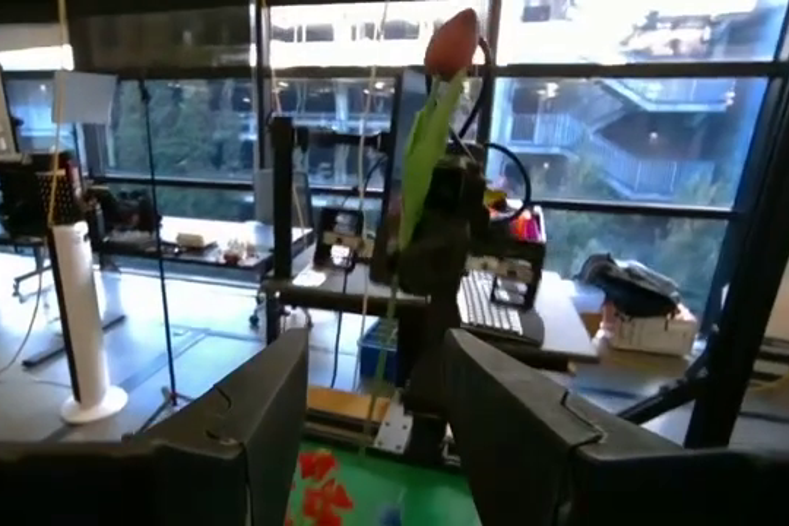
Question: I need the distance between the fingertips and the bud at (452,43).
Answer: 24.4 centimetres

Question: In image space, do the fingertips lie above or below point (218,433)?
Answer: above

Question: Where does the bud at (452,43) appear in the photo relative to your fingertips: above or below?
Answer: above

